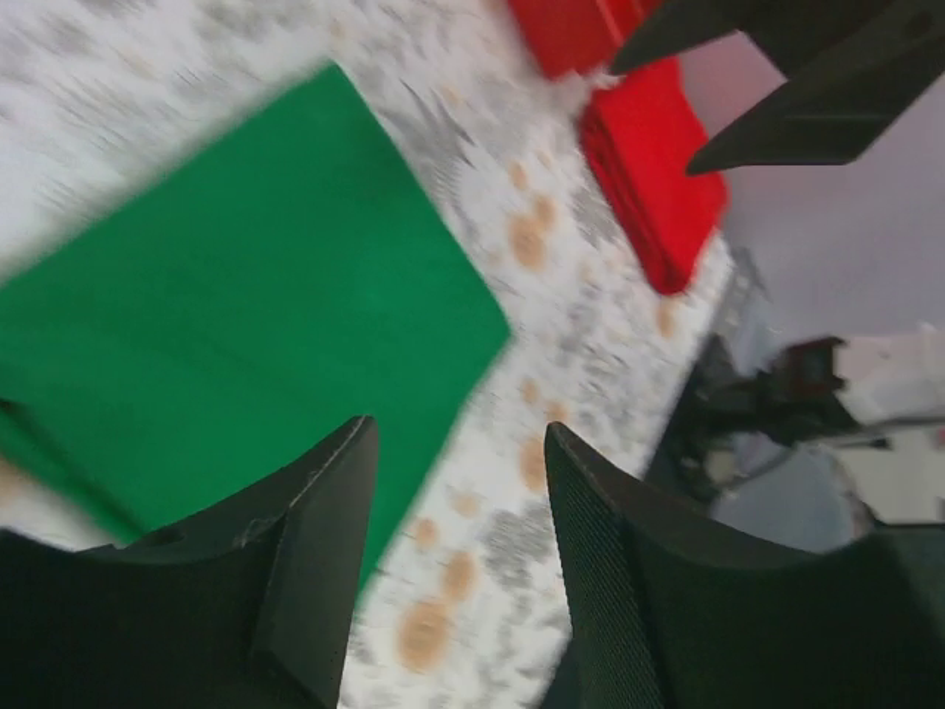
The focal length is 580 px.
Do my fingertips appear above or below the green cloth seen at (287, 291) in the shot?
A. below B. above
A. below
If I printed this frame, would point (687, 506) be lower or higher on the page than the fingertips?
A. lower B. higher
A. lower
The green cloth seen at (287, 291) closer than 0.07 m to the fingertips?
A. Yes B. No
B. No
